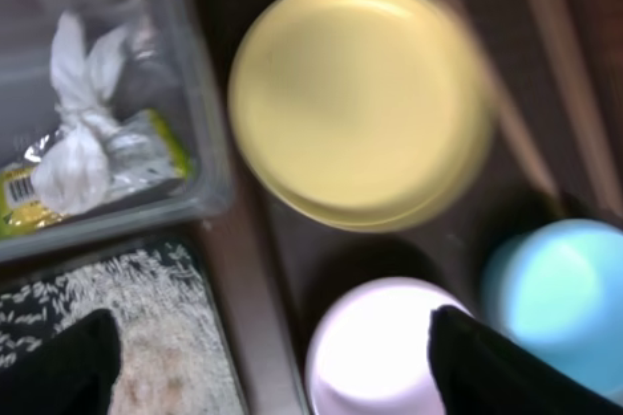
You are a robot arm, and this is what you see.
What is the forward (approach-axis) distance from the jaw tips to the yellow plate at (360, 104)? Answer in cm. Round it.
25

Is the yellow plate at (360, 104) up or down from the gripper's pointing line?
down

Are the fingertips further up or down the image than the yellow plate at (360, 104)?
down

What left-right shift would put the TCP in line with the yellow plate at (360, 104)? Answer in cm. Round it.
right by 7

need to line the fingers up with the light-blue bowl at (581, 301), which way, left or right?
right

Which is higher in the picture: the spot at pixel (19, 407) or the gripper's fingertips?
the gripper's fingertips

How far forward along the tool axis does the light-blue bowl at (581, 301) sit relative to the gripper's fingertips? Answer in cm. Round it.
18

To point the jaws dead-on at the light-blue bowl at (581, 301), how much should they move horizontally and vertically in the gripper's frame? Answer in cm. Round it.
right by 24, then down by 16

